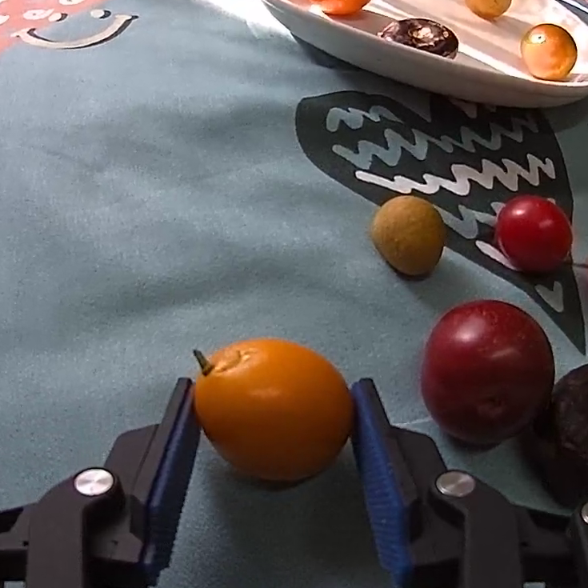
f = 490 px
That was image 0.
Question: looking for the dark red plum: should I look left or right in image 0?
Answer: Right

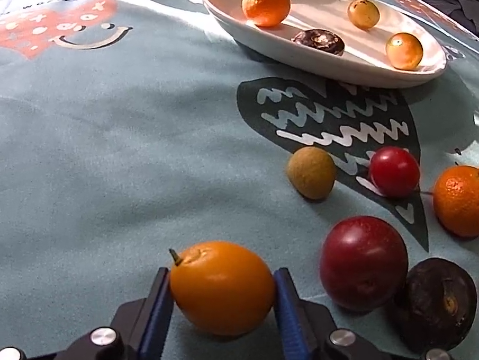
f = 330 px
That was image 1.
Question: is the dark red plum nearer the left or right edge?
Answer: Right

